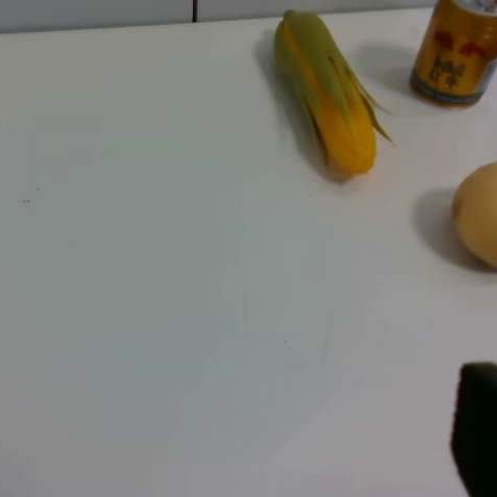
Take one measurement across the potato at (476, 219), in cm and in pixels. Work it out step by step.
True size ≈ 6.2 cm
Edges: (476, 170), (476, 256)
Apparent size = 256 − 170 = 86 px
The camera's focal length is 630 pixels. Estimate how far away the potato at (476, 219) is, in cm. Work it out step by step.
Distance from the camera = focal length × true size ÷ apparent size = 630 × 6.2 ÷ 86 = 45.4 cm
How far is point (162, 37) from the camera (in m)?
0.62
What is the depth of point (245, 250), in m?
0.45
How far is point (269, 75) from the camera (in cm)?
57.9
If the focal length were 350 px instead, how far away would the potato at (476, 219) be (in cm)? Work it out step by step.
Distance from the camera = focal length × true size ÷ apparent size = 350 × 6.2 ÷ 86 = 25.2 cm
